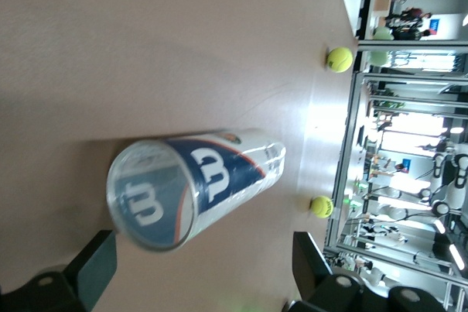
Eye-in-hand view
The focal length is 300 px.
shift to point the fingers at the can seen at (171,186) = Left: 2.5 cm, then up: 2.4 cm.
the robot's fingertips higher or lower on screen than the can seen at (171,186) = Lower.
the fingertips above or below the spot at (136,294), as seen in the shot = Above.
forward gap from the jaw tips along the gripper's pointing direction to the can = 4.2 cm.
